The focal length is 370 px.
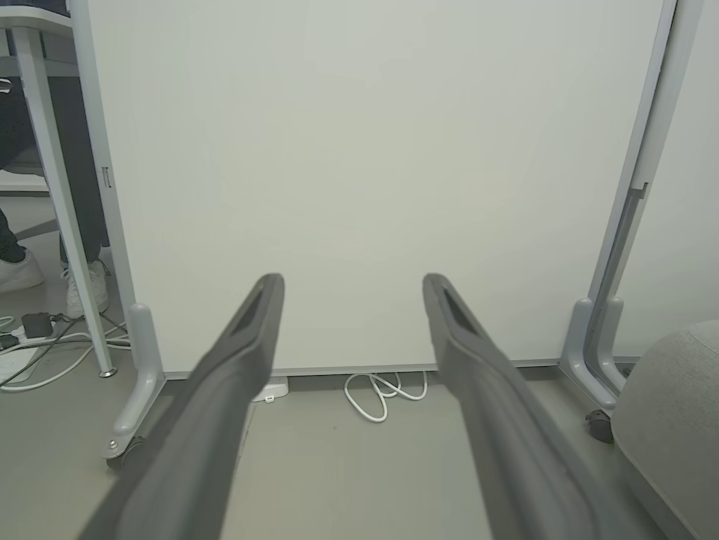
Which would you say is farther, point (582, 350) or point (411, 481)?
point (582, 350)

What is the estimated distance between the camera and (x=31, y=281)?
4.454ft

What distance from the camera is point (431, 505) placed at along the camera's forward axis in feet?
2.019

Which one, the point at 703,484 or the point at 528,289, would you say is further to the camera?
the point at 528,289

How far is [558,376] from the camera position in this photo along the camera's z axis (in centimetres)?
92.4

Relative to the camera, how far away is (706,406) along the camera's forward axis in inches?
17.54

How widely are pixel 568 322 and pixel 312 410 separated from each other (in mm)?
611

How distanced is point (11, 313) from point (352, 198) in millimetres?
1256

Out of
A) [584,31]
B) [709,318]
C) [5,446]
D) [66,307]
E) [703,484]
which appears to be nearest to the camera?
[703,484]

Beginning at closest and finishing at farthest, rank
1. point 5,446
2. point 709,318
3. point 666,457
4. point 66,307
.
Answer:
point 666,457
point 5,446
point 709,318
point 66,307

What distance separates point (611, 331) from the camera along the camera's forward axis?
83.8cm

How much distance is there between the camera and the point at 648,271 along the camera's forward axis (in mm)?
792

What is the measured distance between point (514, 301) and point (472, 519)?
1.381ft

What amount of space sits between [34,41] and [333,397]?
963 mm

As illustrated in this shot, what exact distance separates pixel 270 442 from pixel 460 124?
2.305 ft

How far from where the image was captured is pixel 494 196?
0.697 m

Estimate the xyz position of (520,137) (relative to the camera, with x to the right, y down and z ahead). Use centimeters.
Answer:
(29.8, -24.5, 65.8)

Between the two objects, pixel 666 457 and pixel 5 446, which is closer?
pixel 666 457

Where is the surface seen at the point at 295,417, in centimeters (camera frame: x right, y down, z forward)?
(-13.5, 31.4, 78.9)

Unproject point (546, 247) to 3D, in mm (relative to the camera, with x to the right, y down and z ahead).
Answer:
(390, -47, 748)

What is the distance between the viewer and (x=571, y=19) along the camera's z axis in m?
0.586

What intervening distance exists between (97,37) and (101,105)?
102 millimetres

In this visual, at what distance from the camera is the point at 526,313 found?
807mm
